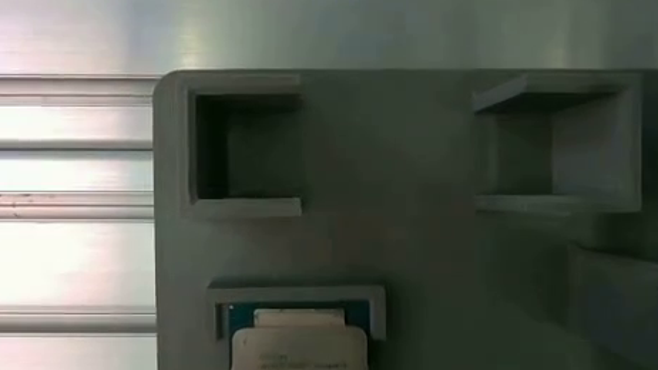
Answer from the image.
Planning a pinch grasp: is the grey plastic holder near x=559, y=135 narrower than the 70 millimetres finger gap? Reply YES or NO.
YES.
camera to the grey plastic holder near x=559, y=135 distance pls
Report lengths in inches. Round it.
Maybe 7 inches.
